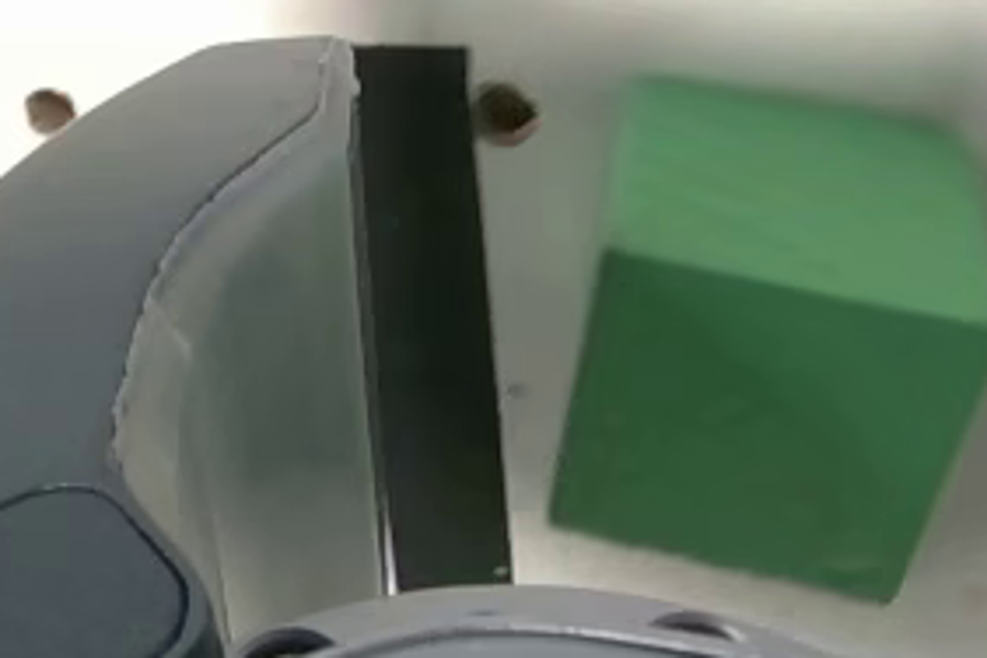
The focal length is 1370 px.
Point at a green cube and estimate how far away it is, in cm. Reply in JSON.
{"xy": [782, 337], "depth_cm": 13.6}
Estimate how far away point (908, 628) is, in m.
0.205
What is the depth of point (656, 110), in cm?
16.2
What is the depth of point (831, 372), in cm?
13.7
